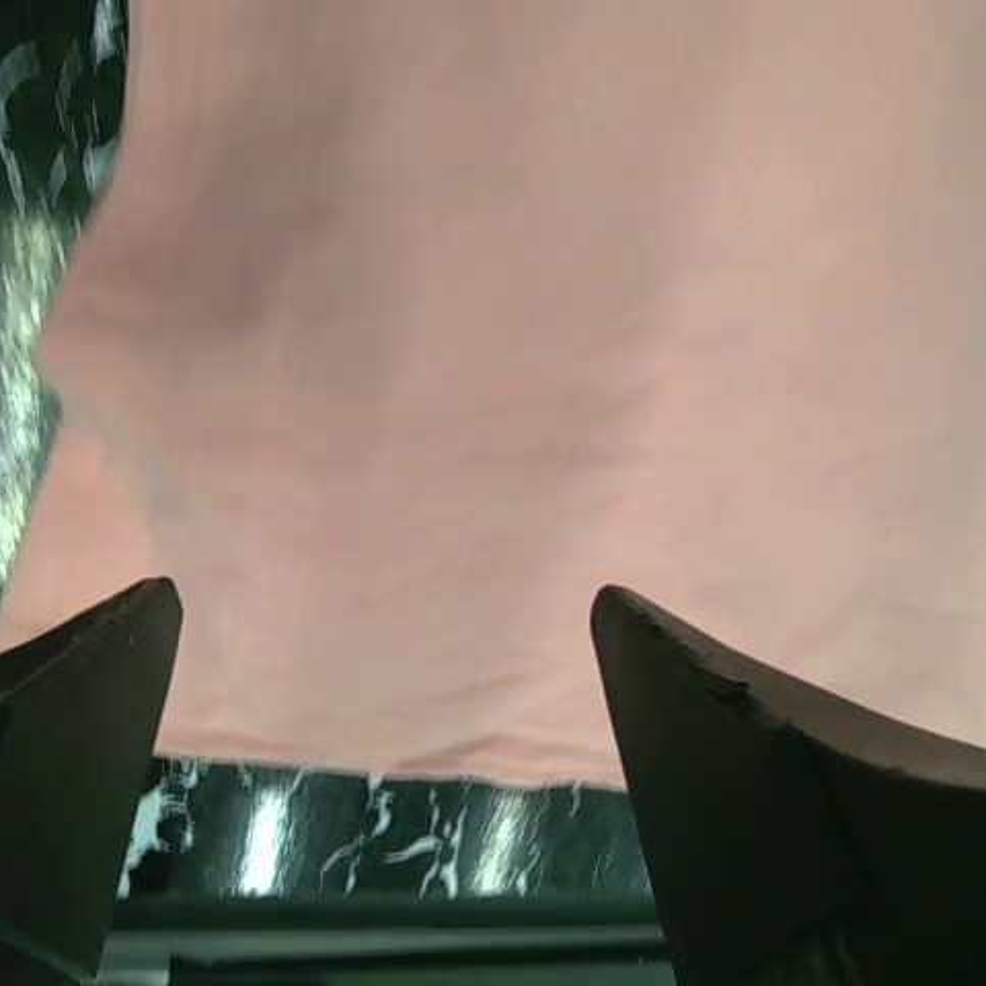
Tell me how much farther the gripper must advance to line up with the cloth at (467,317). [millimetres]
133 mm
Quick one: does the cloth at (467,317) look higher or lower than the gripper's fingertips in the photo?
higher
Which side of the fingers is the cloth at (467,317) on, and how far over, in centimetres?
right: 2.4 cm
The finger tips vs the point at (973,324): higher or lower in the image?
lower
